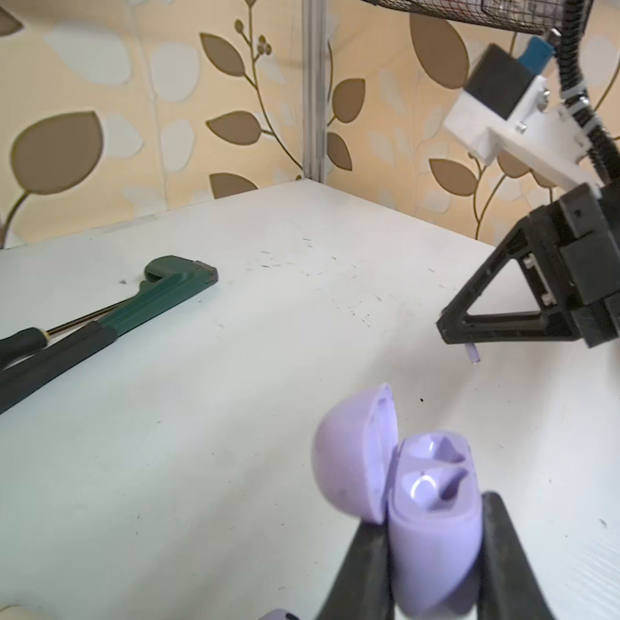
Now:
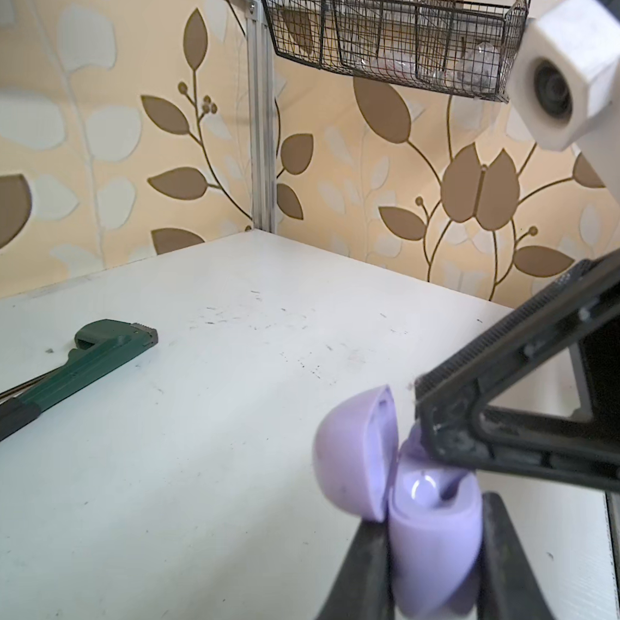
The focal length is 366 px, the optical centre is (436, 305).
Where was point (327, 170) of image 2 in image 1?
[378, 118]
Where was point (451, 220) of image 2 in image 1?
[505, 175]
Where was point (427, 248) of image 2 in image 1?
[477, 204]
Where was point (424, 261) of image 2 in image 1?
[473, 218]
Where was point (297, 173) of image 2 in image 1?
[347, 121]
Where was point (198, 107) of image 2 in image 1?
[253, 47]
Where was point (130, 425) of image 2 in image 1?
[195, 355]
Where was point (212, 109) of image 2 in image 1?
[267, 50]
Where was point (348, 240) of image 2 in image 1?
[397, 193]
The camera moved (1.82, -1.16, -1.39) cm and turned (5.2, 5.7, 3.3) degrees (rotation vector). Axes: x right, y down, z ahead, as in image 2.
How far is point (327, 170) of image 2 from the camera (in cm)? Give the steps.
In image 1: (378, 118)
Lens distortion: small, but non-square pixels can throw off triangulation
Depth by eye ≈ 77.3 cm
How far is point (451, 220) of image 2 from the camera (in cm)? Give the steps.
In image 1: (505, 175)
Lens distortion: small, but non-square pixels can throw off triangulation
Depth by eye ≈ 72.8 cm
